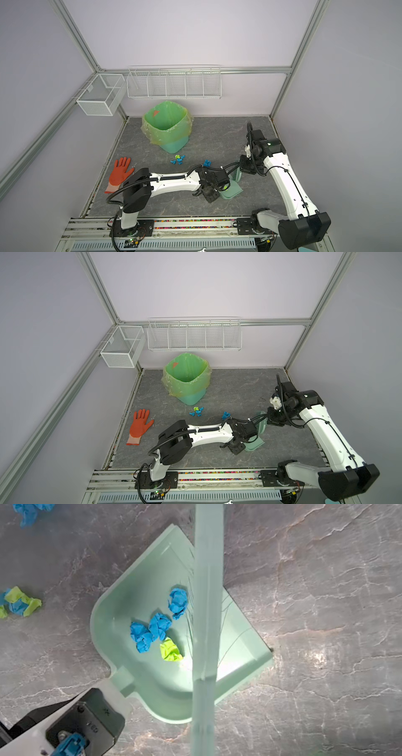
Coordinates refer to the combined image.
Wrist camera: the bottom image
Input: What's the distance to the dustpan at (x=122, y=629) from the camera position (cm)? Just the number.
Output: 29.4
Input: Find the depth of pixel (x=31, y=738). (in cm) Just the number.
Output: 17.1
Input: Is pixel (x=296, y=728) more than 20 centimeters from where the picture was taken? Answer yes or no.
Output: Yes
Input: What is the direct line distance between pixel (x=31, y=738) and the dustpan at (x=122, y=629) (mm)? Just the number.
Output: 140
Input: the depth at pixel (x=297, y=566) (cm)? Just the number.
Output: 24.2
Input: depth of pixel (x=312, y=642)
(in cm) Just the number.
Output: 25.8
